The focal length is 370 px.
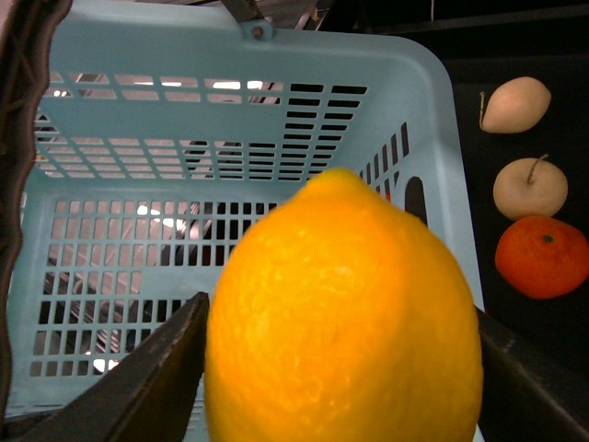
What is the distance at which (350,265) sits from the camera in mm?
67

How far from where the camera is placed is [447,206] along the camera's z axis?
0.209 metres

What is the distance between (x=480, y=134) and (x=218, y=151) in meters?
0.472

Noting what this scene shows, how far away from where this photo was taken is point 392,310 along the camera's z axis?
0.065 m

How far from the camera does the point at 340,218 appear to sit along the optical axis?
73 mm

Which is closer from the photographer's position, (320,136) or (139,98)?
(139,98)

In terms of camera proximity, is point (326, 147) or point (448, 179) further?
point (326, 147)

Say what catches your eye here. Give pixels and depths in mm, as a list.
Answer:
- lemon (345, 314): 65 mm

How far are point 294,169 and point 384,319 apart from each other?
11.39 inches

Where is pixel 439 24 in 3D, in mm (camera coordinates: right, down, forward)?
(269, -373, 674)

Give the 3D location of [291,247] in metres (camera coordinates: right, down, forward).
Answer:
(-0.001, 0.004, 0.072)

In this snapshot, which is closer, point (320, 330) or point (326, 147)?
point (320, 330)

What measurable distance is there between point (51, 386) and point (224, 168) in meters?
0.246

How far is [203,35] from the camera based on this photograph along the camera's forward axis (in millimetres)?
204

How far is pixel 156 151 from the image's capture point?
0.325 metres

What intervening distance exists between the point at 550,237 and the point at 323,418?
0.448 metres

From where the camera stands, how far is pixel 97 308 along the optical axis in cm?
33.9

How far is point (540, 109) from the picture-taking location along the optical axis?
1.751ft
